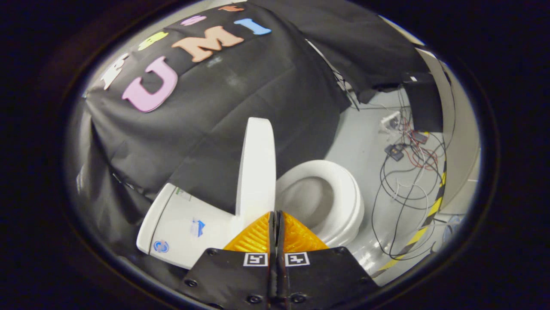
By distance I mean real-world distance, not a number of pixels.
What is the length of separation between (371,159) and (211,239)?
861mm

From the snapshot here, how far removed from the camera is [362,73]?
2.687 ft

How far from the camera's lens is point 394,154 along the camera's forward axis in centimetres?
56.3

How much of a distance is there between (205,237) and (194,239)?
0.145 feet

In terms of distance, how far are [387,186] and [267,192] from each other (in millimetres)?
630

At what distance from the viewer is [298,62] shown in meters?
0.675

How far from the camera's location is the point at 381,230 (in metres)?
0.376

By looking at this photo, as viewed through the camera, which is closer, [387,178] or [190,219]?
[190,219]

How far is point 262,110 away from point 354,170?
2.039ft

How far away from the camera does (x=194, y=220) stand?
0.363m

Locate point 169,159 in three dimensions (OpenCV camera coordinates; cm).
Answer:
(-53.1, -0.6, 53.5)

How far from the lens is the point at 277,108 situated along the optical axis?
0.708 meters

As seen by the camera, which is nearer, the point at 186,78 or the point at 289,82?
the point at 186,78

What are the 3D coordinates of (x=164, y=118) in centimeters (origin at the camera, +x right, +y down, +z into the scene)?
(-53.6, -22.9, 47.1)

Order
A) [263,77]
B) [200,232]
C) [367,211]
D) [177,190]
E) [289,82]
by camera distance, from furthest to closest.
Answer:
1. [289,82]
2. [263,77]
3. [367,211]
4. [177,190]
5. [200,232]

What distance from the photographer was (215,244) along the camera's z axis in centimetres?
33.7

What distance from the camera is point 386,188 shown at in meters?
0.499
